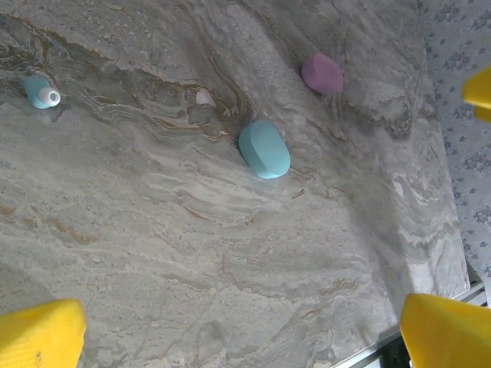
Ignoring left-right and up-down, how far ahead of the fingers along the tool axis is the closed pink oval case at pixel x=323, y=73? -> 34.5 centimeters
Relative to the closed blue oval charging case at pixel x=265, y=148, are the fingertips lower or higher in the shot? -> lower
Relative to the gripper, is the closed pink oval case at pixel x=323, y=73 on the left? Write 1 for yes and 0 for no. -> 0
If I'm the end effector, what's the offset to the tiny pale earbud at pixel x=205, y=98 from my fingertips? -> left 3.4 centimeters, up 2.4 centimeters, forward 24.6 centimeters
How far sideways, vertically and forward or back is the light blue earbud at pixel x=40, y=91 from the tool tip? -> left 13.1 centimeters, up 4.4 centimeters, forward 14.3 centimeters
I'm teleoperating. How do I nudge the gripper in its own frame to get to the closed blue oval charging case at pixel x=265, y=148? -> right 2.4 centimeters, down 2.1 centimeters, forward 22.6 centimeters
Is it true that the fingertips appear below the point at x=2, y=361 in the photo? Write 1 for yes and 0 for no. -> 0
